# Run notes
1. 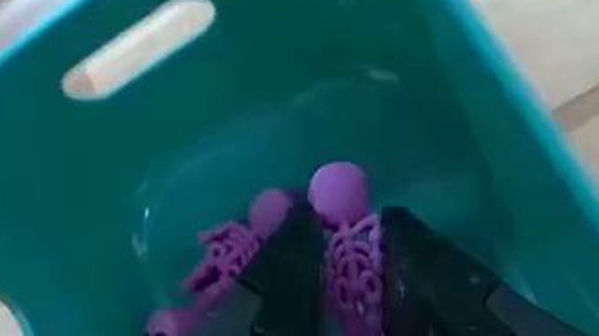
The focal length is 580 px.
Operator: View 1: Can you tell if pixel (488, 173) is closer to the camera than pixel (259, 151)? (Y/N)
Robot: Y
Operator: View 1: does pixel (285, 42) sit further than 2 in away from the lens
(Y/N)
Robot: Y
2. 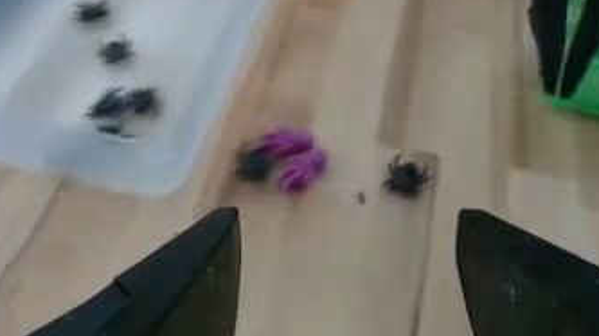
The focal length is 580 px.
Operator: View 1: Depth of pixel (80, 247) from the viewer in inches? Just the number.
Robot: 5.2
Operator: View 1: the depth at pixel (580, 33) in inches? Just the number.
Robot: 4.9
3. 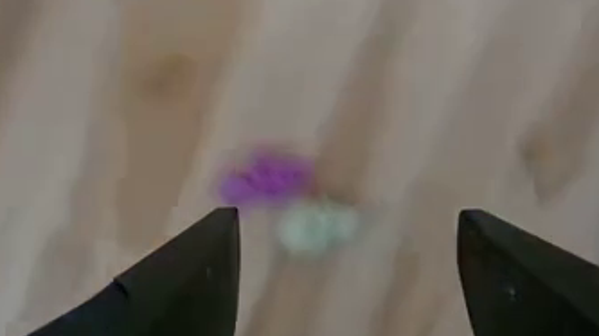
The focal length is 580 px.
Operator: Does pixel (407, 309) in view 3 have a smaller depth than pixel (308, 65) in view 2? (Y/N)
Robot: Y
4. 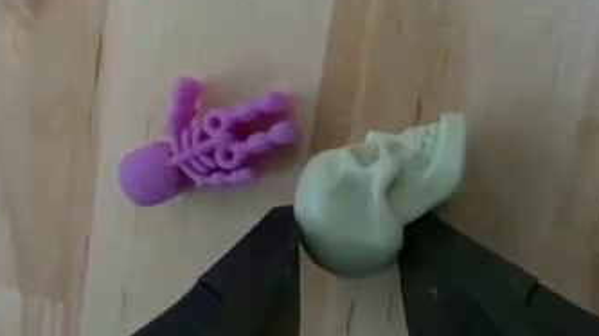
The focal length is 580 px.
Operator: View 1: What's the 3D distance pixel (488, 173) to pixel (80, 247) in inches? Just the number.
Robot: 3.6
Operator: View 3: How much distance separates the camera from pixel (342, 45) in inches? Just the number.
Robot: 8.7
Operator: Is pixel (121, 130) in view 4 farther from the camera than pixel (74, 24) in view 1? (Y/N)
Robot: Y
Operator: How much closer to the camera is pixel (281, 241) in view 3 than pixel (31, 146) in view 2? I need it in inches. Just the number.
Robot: 3.9
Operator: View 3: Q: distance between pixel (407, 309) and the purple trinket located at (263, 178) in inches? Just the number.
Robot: 3.9
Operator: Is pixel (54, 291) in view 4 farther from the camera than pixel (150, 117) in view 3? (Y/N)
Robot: N
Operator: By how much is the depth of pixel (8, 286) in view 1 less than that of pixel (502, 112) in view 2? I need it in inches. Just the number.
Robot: 11.2
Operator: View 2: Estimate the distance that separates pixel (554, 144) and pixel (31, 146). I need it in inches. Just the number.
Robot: 13.0
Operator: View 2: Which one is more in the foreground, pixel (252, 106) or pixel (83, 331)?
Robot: pixel (83, 331)
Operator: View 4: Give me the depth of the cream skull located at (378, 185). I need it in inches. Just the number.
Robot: 3.6
